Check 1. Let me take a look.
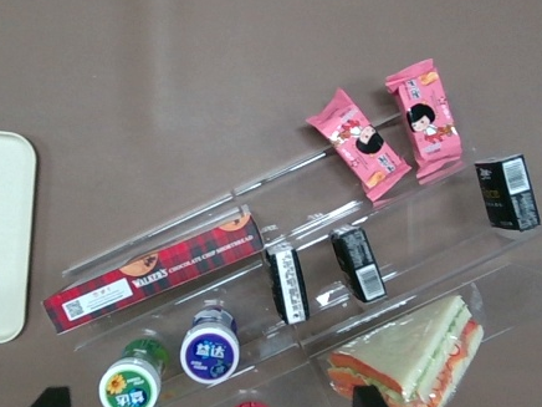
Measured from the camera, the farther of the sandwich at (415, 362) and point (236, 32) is point (236, 32).
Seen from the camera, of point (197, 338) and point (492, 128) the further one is point (492, 128).
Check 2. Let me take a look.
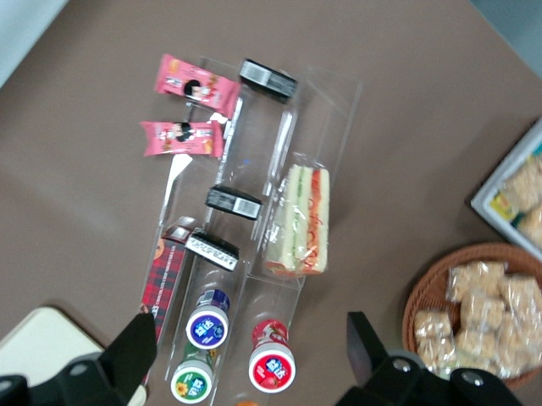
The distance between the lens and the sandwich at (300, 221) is 368 mm.
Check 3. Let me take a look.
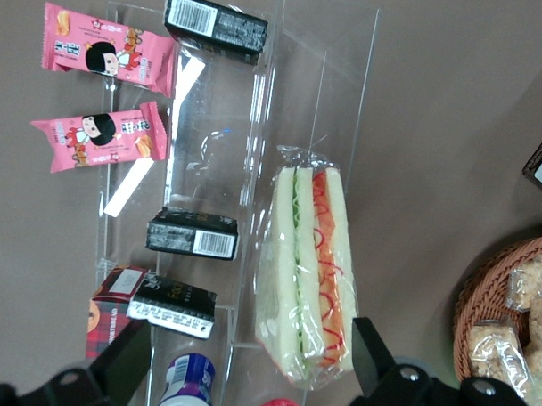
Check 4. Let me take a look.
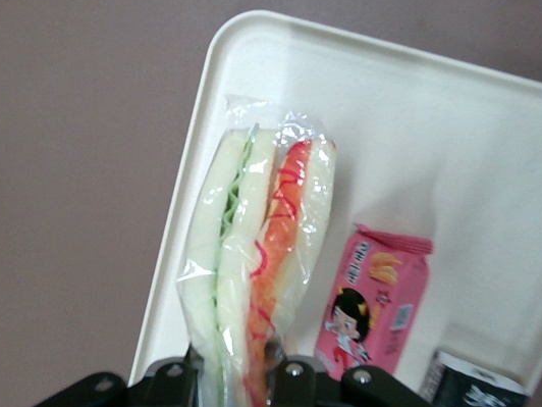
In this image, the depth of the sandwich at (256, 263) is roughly 137 mm.
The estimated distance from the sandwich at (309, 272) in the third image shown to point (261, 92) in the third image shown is 253 mm.
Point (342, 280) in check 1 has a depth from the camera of 613 mm.
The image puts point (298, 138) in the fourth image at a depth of 176 mm.
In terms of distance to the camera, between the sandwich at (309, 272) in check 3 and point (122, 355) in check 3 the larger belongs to the sandwich at (309, 272) in check 3.
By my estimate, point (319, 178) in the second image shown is 415 mm from the camera.
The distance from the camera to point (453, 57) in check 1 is 618 mm.
